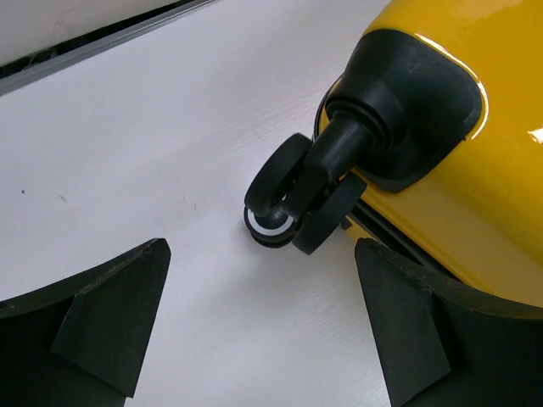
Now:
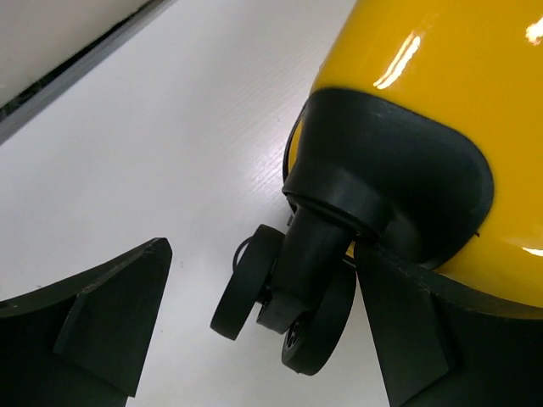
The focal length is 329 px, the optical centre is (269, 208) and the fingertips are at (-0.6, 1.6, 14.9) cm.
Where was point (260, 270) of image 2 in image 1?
[291, 160]
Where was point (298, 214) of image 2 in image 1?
[333, 119]
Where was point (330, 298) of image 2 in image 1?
[337, 195]
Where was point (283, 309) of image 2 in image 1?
[304, 188]
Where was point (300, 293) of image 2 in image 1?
[326, 169]
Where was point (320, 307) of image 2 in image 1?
[329, 198]
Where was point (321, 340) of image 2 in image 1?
[325, 224]
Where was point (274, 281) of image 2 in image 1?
[305, 162]
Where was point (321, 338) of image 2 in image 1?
[325, 222]
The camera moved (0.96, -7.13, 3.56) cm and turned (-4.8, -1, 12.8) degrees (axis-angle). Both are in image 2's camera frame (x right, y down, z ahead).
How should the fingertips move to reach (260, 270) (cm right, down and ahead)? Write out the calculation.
In image 1: (291, 160)
Lens distortion: small
Corrected for the turn = (291, 160) rotated by (4.8, 1, -12.8) degrees = (283, 127)
Parallax in y = 127 - 270 = -143 px
Pixels from centre = 127 - 208 = -81 px
Depth = (focal length * move down - pixels from centre * move ahead) / parallax = (329 * (-7.13) - (-81) * 3.56) / (-143) = (-2345.77 - (-288.36)) / (-143) = -2057.41 / (-143) = 14.4 cm
Right of the camera = (x - centre x) * depth / focal length = (260 - 269) * 14.4 / 329 = -0.4 cm
Down from the camera = (y - centre y) * depth / focal length = (270 - 208) * 14.4 / 329 = 2.7 cm
Offset = (right, down, depth) - fingertips = (-0.4, 2.7, 14.4) - (-0.6, 1.6, 14.9) = (0.2, 1.1, -0.5) cm
Is that point where the fingertips would close? yes
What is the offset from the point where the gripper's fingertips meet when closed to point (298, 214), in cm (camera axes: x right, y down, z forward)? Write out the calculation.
In image 1: (333, 119)
Lens distortion: small
Corrected for the turn = (333, 119) rotated by (4.8, 1, -12.8) degrees = (316, 75)
Parallax in y = 75 - 214 = -139 px
Pixels from centre = 75 - 208 = -133 px
Depth = (focal length * move down - pixels from centre * move ahead) / parallax = (329 * (-7.13) - (-133) * 3.56) / (-139) = (-2345.77 - (-473.48)) / (-139) = -1872.29 / (-139) = 13.5 cm
Right of the camera = (x - centre x) * depth / focal length = (298 - 269) * 13.5 / 329 = 1.2 cm
Down from the camera = (y - centre y) * depth / focal length = (214 - 208) * 13.5 / 329 = 0.2 cm
Offset = (right, down, depth) - fingertips = (1.2, 0.2, 13.5) - (-0.6, 1.6, 14.9) = (1.8, -1.4, -1.4) cm
Is that point where the fingertips would close? no
